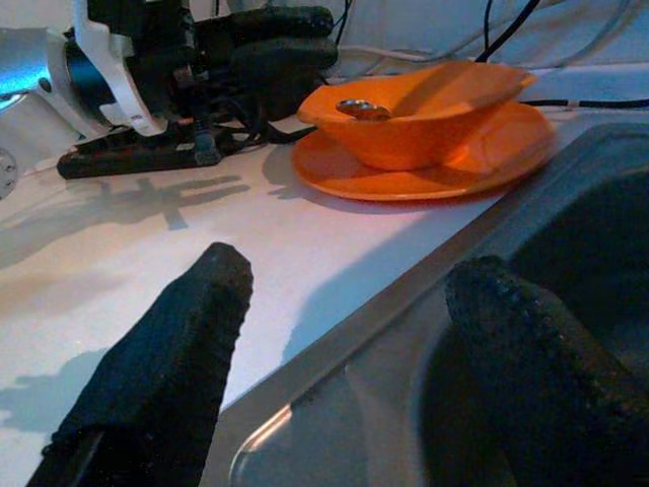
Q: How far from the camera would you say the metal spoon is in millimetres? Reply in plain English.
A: The depth of the metal spoon is 231 millimetres.
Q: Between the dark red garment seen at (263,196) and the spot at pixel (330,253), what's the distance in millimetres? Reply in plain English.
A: I can't find the dark red garment in this picture.
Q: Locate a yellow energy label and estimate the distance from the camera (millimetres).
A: The camera can't see the yellow energy label from here.
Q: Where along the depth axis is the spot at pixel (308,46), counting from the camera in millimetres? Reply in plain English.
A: The distance from the camera to the spot at pixel (308,46) is 231 millimetres.
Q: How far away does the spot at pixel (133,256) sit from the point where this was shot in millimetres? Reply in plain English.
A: The depth of the spot at pixel (133,256) is 305 millimetres.
